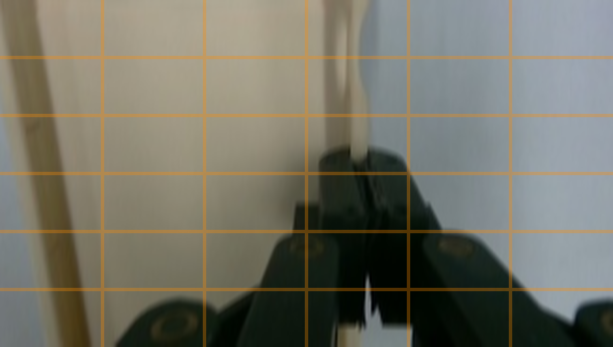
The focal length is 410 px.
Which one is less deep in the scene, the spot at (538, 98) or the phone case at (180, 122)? The phone case at (180, 122) is nearer the lens.
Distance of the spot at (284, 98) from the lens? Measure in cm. Approximately 9.3 cm.
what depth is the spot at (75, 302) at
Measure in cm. Roughly 9.6 cm from the viewpoint.
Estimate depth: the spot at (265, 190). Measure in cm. Depth: 9.8 cm.
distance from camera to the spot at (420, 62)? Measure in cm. The spot at (420, 62) sits about 12.8 cm away.
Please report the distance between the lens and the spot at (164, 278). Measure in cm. Looks like 9.9 cm.
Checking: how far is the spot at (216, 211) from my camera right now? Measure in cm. Depth: 9.7 cm.
